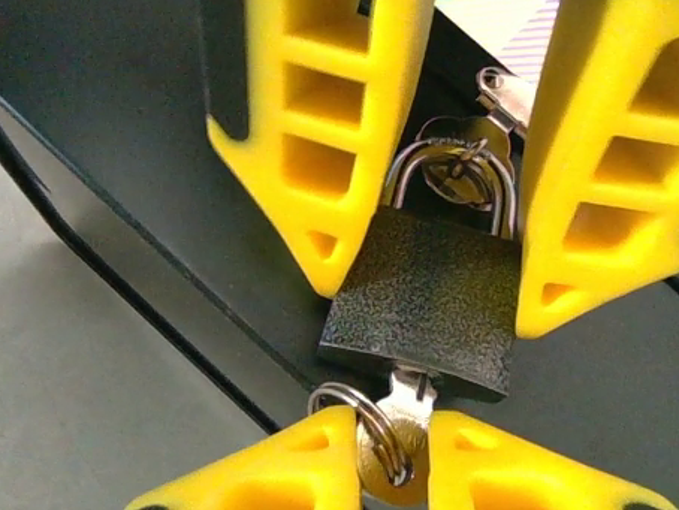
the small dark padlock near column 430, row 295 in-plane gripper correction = right 1 cm, up 2 cm
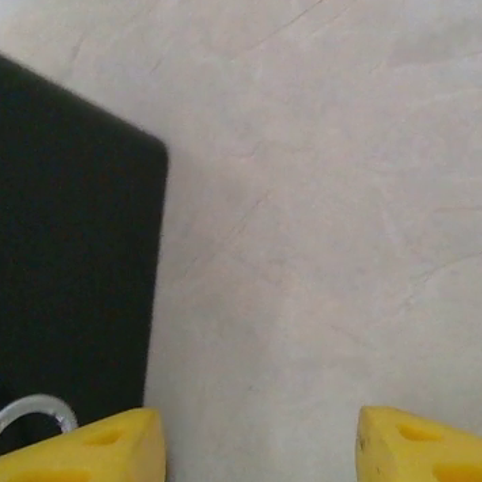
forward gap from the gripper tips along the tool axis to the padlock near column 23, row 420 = 4 cm
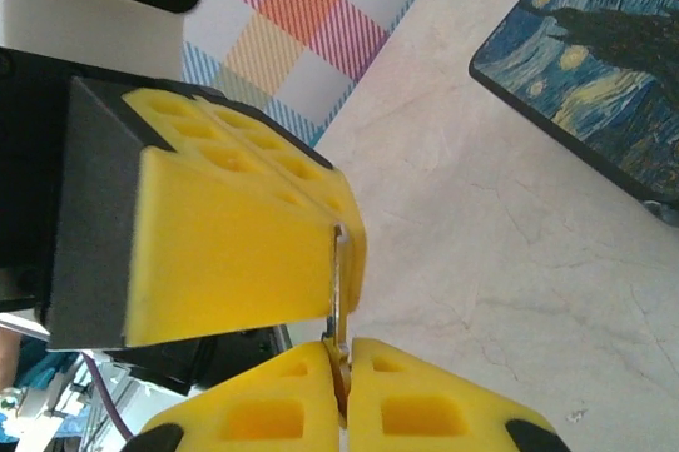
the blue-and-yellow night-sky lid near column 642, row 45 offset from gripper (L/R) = right 13 cm
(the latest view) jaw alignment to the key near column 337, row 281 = left 0 cm, up 2 cm
